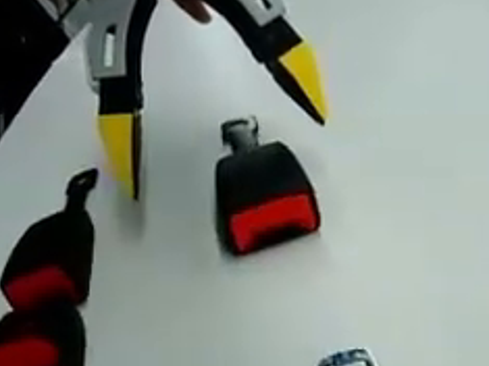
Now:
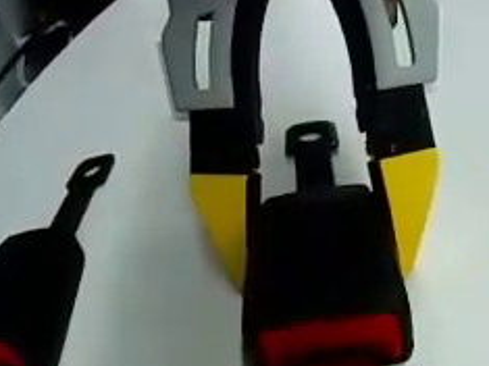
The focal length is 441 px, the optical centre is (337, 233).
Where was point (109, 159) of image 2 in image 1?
[94, 171]
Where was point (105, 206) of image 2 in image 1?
[100, 200]
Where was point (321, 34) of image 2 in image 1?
[235, 66]
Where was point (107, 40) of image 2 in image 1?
[58, 98]
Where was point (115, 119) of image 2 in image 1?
[89, 148]
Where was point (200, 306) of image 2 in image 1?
[185, 233]
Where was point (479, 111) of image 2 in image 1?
[355, 95]
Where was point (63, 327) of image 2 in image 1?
[90, 267]
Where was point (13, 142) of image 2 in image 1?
[2, 181]
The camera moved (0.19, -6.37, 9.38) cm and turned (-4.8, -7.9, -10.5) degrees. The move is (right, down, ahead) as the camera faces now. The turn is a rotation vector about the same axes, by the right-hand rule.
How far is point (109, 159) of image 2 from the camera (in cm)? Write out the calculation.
In image 1: (94, 171)
Lens distortion: too large to triangulate
Estimated depth ≈ 24.2 cm
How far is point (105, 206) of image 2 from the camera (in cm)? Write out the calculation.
In image 1: (100, 200)
Lens distortion: too large to triangulate
Estimated depth ≈ 21.7 cm
